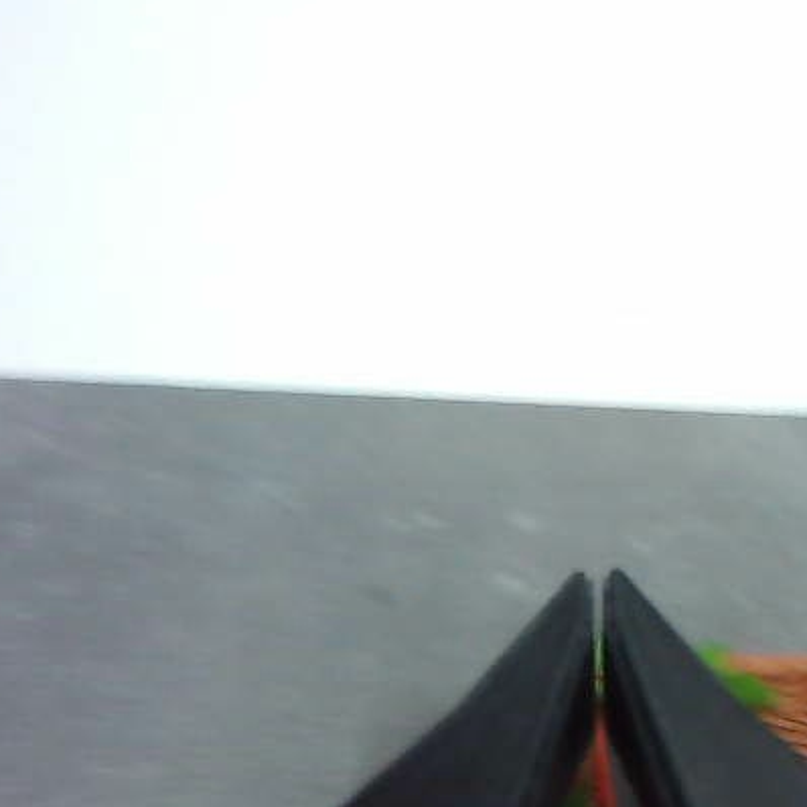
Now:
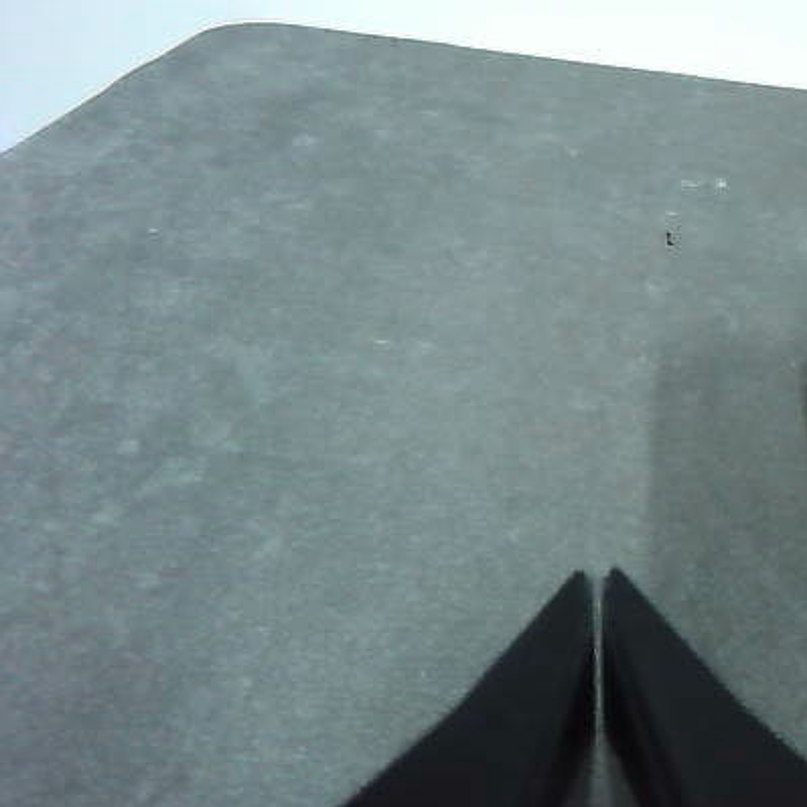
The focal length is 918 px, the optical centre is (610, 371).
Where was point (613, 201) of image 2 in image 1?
[327, 557]
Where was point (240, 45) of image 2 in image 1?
out of view
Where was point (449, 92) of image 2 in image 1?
[172, 445]
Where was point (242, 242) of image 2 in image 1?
out of view
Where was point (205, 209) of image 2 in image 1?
out of view
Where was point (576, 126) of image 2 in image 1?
[296, 471]
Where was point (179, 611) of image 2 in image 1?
out of view
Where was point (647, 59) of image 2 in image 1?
[365, 388]
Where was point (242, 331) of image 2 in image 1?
out of view
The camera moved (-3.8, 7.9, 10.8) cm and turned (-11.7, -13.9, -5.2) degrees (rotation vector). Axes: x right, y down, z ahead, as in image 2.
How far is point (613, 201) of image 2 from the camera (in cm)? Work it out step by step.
Same point in image 1: (327, 557)
Lens distortion: small
With the camera's turn undone = (327, 557) rotated by (11.7, 13.9, 5.2) degrees = (555, 348)
Shift in y = 348 - 201 = 147 px
Pixels from centre = 348 - 371 = -23 px
Depth = (focal length × move down - pixels from centre × move ahead) / shift = (918 × 7.9 - (-23) × 10.8) / 147 = (7252.2 - (-248.4)) / 147 = 7500.6 / 147 = 51.0 cm
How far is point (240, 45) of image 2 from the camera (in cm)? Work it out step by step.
Same point in image 1: out of view, so can't triangulate
Estimated depth ≈ 67.6 cm
